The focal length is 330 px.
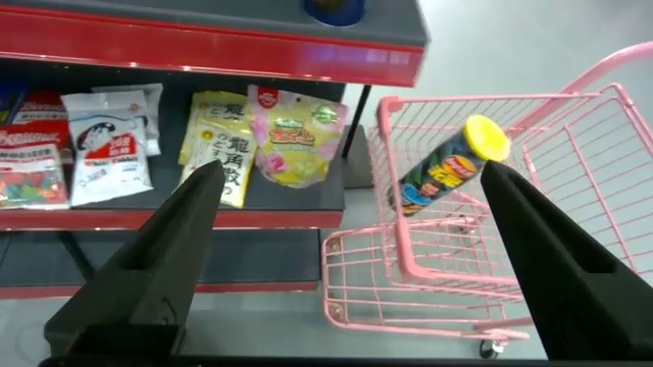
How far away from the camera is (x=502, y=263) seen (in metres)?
1.20

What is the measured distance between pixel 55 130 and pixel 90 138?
6.3 cm

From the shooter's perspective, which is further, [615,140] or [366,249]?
[615,140]

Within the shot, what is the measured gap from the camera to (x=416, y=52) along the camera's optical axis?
325mm

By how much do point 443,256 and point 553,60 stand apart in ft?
5.40

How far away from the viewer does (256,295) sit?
1.05m

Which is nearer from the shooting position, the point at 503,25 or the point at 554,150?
the point at 554,150

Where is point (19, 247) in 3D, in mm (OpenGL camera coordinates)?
(-847, -173, -928)

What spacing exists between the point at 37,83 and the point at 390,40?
0.78 m

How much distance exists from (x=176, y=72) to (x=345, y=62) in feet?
1.74

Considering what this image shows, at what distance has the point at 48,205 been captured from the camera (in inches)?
23.69

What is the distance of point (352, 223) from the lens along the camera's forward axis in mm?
1241

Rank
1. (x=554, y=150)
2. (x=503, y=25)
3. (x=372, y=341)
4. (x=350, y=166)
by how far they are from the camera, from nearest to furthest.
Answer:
(x=372, y=341) → (x=350, y=166) → (x=554, y=150) → (x=503, y=25)

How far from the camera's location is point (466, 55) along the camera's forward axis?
6.342 ft

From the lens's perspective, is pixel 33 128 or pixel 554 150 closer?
pixel 33 128

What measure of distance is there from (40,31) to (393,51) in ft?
1.00

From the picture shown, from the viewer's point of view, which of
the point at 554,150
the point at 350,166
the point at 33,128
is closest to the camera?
the point at 33,128

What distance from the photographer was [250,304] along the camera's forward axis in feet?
3.39

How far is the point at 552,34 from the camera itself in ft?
7.08

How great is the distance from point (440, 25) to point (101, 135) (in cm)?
196.9

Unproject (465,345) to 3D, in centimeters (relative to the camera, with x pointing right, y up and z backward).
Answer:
(45.3, -52.0, -108.4)

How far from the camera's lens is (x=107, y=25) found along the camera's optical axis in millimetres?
280

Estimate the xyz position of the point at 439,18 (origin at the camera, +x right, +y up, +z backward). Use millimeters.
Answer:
(693, 1015, -2038)
